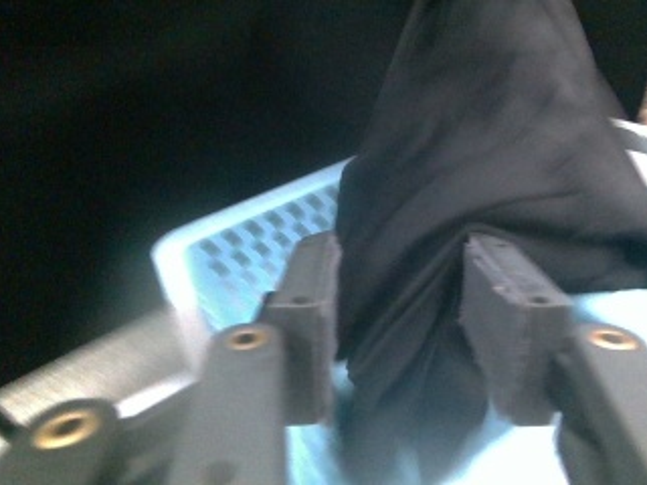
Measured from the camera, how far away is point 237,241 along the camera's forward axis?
29.5cm

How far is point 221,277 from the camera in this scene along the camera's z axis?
0.30m

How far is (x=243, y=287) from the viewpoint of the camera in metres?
0.31

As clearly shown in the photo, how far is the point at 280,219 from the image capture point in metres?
0.30

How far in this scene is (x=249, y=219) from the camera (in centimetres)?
29.4

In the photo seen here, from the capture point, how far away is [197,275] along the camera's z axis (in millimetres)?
285

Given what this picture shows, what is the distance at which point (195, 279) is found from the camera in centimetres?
27.6

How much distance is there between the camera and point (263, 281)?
1.017 feet
